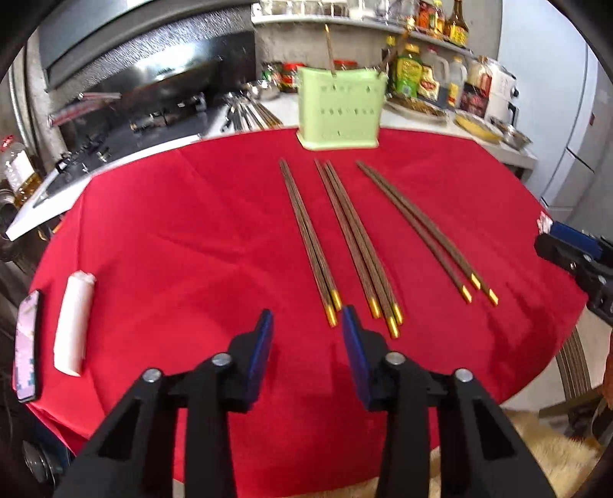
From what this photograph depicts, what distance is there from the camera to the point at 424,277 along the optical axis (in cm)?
20.9

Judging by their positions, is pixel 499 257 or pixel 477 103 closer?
pixel 499 257

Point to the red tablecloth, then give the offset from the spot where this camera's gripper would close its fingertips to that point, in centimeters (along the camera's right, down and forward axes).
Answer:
(172, 238), offset (-15.3, -5.8, 11.0)

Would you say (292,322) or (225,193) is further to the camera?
(225,193)

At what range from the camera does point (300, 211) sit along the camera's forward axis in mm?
260

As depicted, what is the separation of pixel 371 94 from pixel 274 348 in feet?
1.235

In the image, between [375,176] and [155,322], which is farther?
[375,176]

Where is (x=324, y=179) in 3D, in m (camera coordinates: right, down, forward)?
(0.025, -0.105, 0.300)

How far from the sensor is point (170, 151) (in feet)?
1.259

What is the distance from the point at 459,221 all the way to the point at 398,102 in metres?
0.490

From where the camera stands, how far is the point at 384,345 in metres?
0.088

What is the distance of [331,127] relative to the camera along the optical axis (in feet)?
1.114

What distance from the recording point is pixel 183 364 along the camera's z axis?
0.158 m

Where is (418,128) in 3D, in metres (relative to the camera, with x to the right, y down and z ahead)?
(0.282, -0.326, 0.479)

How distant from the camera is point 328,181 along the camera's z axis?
30.1cm

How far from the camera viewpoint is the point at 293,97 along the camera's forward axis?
62.4cm

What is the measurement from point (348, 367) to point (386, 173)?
10.81 inches

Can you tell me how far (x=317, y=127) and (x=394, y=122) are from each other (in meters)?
0.284
